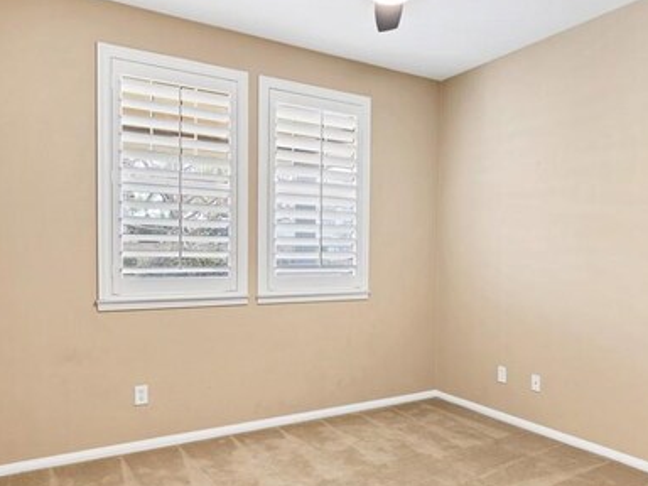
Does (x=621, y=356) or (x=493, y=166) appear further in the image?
(x=493, y=166)

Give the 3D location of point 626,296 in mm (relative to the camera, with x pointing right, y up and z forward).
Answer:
(1900, -336, 3288)

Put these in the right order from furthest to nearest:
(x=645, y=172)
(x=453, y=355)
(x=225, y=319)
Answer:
(x=453, y=355), (x=225, y=319), (x=645, y=172)

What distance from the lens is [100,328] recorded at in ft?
11.2

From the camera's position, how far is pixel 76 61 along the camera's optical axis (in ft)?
11.1

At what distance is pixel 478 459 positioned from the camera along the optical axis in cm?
330

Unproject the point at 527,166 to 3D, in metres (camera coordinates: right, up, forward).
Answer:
(1.53, 0.57, 4.03)

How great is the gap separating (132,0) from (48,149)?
1.06 m

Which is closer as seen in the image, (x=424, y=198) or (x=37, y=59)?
(x=37, y=59)

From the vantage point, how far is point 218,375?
3787 mm

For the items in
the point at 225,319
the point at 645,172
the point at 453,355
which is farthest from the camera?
the point at 453,355

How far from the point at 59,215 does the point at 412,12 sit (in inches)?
99.8

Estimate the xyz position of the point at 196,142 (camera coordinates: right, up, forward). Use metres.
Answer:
(-0.85, 0.66, 3.69)

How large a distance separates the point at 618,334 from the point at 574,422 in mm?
703

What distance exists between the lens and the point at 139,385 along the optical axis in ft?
11.5

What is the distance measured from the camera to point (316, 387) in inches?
165

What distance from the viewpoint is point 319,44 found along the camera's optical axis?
4.09 m

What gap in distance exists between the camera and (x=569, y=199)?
3.69 meters

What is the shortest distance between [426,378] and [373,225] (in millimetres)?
1492

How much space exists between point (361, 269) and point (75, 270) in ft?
7.04

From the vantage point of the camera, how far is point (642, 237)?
10.6 feet

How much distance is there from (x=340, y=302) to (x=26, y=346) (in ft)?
7.21

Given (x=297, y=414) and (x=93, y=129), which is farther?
(x=297, y=414)
